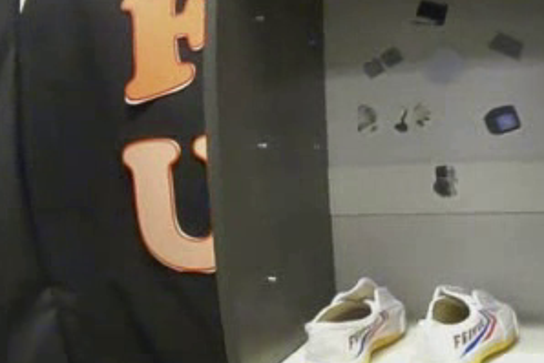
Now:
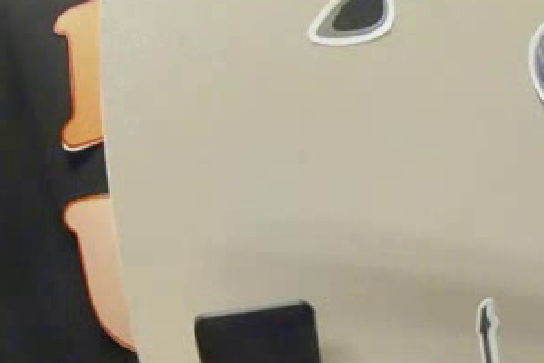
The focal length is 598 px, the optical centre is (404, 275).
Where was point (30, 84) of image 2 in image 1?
[99, 49]
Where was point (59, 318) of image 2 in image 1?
[111, 240]
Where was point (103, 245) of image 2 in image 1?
[153, 180]
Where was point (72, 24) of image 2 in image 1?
[137, 2]
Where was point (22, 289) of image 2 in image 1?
[83, 214]
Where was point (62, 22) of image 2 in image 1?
[129, 0]
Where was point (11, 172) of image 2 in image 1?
[81, 118]
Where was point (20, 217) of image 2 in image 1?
[86, 156]
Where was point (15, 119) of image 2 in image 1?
[86, 76]
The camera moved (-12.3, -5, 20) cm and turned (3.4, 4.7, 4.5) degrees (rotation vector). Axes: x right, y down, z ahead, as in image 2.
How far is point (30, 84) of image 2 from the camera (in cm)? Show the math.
Same point in image 1: (99, 49)
Lens distortion: too large to triangulate
Estimated depth ≈ 79.3 cm
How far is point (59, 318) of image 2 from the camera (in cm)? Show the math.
Same point in image 1: (111, 240)
Lens distortion: too large to triangulate
Estimated depth ≈ 85.8 cm
